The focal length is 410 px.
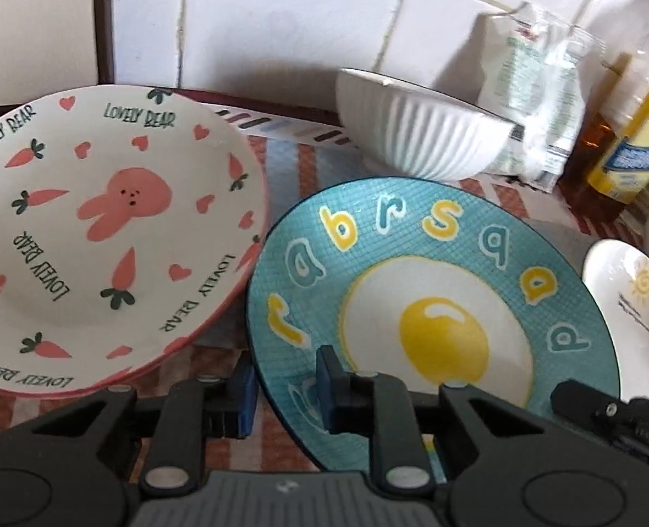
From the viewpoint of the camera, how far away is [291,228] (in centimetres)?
19.3

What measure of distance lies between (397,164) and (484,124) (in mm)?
62

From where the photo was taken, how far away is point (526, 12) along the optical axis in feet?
0.813

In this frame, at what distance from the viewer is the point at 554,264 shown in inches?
8.52

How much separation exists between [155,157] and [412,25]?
208mm

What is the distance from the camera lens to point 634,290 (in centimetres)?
28.7

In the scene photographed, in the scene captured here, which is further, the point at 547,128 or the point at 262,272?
the point at 547,128

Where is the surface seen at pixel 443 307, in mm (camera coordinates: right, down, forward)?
(64, 23, 213)

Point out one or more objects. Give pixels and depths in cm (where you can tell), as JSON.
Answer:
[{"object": "white sun plate", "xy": [638, 320]}, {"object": "pink rabbit plate", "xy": [88, 238], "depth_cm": 18.9}, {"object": "ribbed white bowl", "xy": [418, 128], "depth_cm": 22.7}, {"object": "plastic packet", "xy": [533, 89], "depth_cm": 27.4}]

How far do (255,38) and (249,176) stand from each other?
0.132 metres

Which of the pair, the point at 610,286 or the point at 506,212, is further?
the point at 610,286

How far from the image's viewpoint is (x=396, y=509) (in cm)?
5.4

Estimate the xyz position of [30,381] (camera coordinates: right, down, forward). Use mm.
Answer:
(-111, 46, 122)

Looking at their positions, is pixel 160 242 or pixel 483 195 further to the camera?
pixel 483 195

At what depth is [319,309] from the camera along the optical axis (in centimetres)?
19.0

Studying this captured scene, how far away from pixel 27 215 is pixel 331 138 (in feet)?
0.698

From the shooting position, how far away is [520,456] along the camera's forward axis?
0.064 m

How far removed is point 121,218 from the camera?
200 mm
